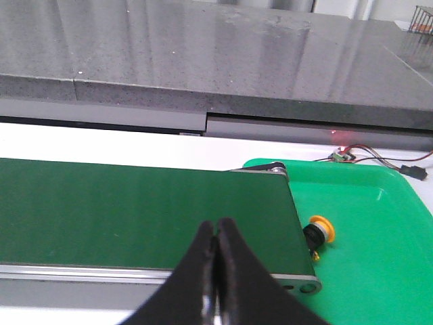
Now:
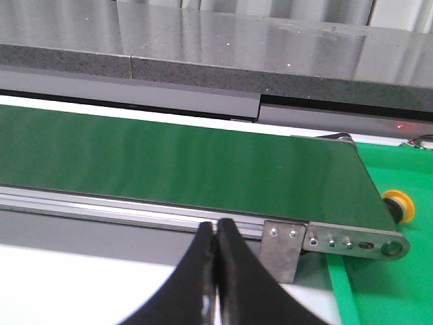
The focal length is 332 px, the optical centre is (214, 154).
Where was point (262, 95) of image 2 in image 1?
[208, 113]
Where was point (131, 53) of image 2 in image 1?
[74, 75]
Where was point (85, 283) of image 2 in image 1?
out of view
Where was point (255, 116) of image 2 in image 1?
[203, 129]
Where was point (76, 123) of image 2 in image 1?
[23, 173]
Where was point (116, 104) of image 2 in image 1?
[61, 123]
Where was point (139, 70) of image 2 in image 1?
[83, 92]
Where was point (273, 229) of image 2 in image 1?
hidden
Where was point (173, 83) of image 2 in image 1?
[120, 104]
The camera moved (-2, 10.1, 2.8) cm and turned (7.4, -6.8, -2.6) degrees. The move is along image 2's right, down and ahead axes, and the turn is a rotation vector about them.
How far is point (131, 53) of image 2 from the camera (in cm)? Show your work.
Same point in image 1: (74, 75)
Lens distortion: small
Without the rotation = (74, 75) rotated by (-7.4, 6.8, 2.6) degrees = (123, 116)
Parallax in y = 116 - 53 = 63 px
Pixels from centre = 116 - 154 = -38 px
Depth = (focal length * move down - pixels from centre * move ahead) / parallax = (332 * 10.1 - (-38) * 2.8) / 63 = (3353.2 - (-106.4)) / 63 = 3459.6 / 63 = 54.9 cm
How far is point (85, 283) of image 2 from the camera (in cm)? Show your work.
Same point in image 1: out of view, so can't triangulate
Depth ~ 28.8 cm
